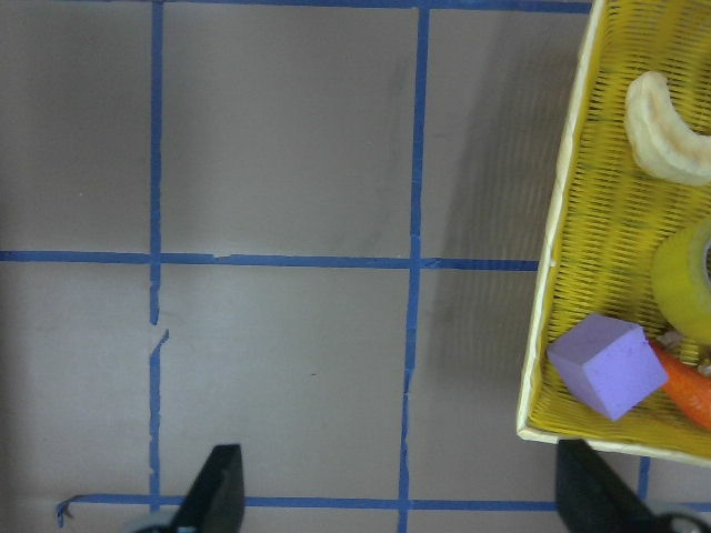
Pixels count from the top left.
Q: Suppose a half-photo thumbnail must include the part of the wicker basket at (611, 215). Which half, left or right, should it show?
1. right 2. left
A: 1. right
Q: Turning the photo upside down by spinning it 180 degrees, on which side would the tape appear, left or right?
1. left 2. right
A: 1. left
